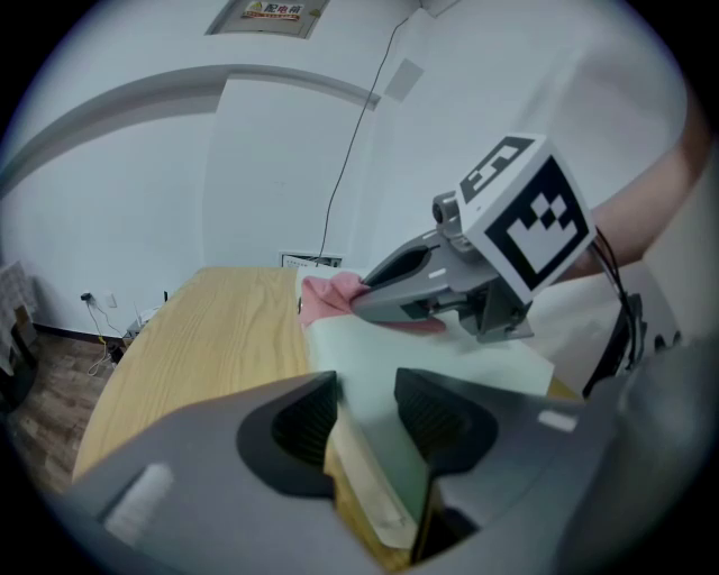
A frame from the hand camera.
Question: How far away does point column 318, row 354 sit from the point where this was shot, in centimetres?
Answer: 13.7 cm.

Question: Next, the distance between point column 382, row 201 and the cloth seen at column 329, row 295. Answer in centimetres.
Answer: It comes to 69.0 cm.

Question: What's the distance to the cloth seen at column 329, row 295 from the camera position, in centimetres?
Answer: Estimated at 16.7 cm.

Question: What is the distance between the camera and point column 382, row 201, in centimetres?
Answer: About 71.8 cm from the camera.

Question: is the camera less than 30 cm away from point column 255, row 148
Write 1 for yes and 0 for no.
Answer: 0

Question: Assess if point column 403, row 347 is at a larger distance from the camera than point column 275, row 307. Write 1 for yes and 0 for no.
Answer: 0

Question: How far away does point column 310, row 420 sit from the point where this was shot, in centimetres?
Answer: Estimated at 6.5 cm.

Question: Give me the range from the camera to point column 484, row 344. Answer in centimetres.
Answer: It's about 13.2 cm away.

